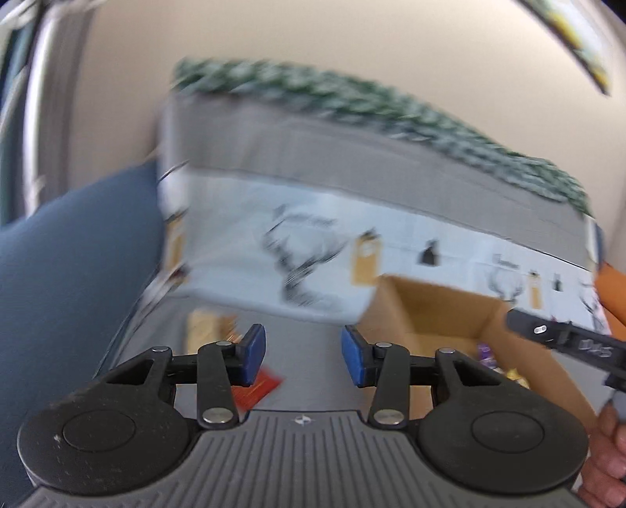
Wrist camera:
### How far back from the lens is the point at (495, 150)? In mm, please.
About 693 millimetres.

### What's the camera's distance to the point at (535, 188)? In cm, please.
About 73.0 centimetres.

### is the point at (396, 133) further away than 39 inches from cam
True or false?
False.

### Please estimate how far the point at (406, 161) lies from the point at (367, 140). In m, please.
About 0.110 metres.

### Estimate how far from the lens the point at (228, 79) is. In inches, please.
About 19.7 inches.

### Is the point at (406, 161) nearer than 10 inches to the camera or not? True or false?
False.

